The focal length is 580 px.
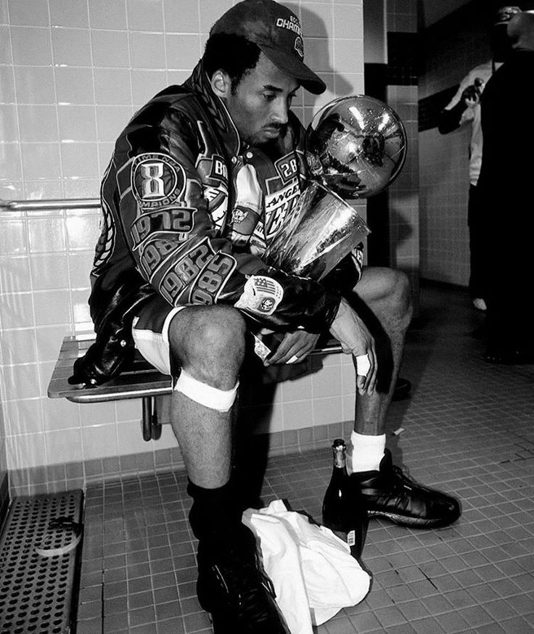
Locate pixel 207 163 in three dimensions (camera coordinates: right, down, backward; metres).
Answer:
(-0.15, -0.38, -1.45)

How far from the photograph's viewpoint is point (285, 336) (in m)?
1.38

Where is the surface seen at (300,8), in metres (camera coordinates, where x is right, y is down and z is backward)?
(0.12, -1.08, -2.05)

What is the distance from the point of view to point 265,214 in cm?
170

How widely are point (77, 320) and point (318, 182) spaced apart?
0.93 metres

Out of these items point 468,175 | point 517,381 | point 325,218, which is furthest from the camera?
point 468,175

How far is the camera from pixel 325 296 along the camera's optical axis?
4.40 ft

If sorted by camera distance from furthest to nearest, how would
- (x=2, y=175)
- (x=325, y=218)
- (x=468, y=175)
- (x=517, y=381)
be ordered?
(x=468, y=175) > (x=517, y=381) > (x=2, y=175) > (x=325, y=218)

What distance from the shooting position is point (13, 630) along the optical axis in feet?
4.22

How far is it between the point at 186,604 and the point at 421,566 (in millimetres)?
582

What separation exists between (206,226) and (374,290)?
0.60 meters

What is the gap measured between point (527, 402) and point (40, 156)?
87.4 inches

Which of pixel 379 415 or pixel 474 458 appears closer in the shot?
pixel 379 415

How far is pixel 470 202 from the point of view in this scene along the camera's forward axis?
3.96m

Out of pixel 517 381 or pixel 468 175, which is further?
pixel 468 175

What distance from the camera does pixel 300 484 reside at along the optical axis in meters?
1.96

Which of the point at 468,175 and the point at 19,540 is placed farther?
the point at 468,175

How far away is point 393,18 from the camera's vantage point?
4.50m

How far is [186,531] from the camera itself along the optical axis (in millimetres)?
1692

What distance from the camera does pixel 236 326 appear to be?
1214 millimetres

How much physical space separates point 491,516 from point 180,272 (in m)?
1.15

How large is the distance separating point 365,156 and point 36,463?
4.83ft

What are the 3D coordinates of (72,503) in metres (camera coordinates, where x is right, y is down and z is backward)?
(-0.63, 0.61, -1.91)
